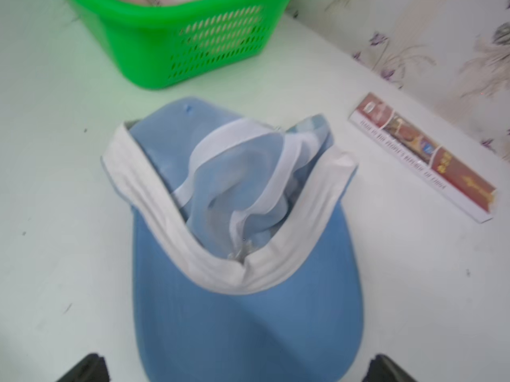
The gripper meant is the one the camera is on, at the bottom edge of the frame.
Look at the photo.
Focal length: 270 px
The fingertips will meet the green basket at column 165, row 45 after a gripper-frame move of 6.0 cm left, 10.7 cm up and 21.2 cm forward.
